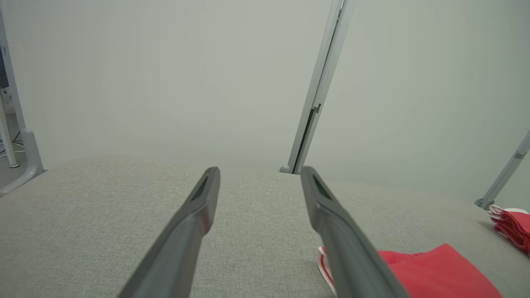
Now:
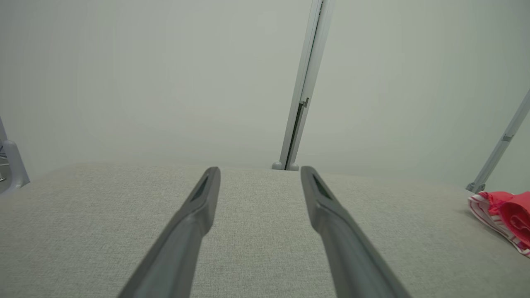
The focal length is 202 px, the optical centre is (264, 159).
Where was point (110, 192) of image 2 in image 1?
[127, 184]
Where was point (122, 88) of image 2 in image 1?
[139, 85]
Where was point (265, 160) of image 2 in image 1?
[273, 163]
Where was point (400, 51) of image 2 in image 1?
[415, 62]
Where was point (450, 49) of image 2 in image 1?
[465, 62]
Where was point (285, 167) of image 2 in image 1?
[292, 171]
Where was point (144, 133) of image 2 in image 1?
[157, 129]
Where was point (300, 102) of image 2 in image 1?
[312, 108]
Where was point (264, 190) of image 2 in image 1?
[274, 192]
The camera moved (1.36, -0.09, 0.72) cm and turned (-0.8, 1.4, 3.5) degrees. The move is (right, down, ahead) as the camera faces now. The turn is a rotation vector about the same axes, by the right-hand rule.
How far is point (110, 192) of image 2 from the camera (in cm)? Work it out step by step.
In image 1: (127, 184)
Lens distortion: small
Corrected for the turn = (127, 184) rotated by (0.8, -1.4, -3.5) degrees = (122, 190)
Shift in x = 122 - 110 = 12 px
Pixels from centre = 122 - 264 = -142 px
Depth = (focal length × move right - pixels from centre × move ahead) / shift = (202 × 1.36 - (-142) × 0.72) / 12 = (274.72 - (-102.24)) / 12 = 376.96 / 12 = 31.4 cm
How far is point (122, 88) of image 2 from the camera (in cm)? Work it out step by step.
In image 1: (139, 85)
Lens distortion: small
Corrected for the turn = (139, 85) rotated by (0.8, -1.4, -3.5) degrees = (127, 89)
Shift in x = 127 - 122 = 5 px, too small to triangulate
Estimated depth ≈ 60.9 cm
